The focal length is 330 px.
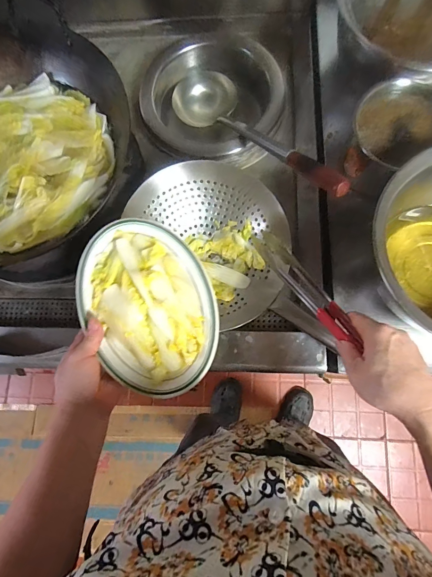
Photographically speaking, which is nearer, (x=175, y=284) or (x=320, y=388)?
(x=175, y=284)

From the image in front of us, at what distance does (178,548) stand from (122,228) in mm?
378

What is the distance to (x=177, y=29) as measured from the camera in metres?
0.767

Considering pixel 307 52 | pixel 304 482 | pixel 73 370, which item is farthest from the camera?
pixel 307 52

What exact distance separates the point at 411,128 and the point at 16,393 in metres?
1.590

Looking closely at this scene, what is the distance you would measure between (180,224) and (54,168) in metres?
0.246

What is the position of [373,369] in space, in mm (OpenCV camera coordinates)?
(166, 85, 348)

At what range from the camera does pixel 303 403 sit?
122.0 centimetres

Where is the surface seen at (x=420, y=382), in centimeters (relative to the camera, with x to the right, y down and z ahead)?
(19.9, 9.1, 32.1)

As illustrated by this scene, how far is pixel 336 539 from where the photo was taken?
0.757ft

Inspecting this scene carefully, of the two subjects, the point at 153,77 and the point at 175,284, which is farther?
the point at 153,77

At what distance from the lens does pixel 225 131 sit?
0.732 m

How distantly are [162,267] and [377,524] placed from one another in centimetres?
35.7

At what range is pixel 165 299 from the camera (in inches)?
17.62

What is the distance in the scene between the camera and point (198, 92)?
0.744 m

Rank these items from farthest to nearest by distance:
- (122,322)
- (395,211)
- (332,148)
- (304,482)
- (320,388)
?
(320,388) → (332,148) → (395,211) → (122,322) → (304,482)

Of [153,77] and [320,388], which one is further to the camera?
[320,388]

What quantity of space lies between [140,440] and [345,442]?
778 millimetres

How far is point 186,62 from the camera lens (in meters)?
0.706

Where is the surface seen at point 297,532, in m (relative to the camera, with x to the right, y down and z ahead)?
(0.057, 0.171, 0.231)

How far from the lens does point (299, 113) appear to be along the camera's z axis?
0.684m

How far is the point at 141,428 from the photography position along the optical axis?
1284 mm

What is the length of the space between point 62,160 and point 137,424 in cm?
102.5
